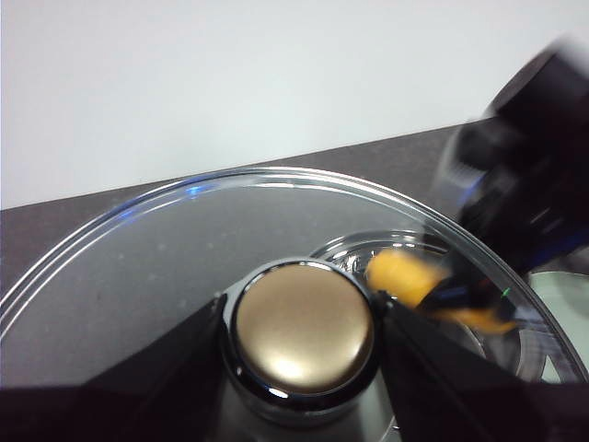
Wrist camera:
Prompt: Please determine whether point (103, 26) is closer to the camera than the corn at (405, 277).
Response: no

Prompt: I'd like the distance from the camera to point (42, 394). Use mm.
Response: 57mm

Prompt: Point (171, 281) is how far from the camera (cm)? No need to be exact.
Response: 18cm

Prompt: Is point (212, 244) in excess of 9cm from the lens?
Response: yes

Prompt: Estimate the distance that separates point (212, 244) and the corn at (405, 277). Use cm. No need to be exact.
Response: 9cm

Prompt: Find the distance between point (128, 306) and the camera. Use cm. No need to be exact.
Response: 18cm

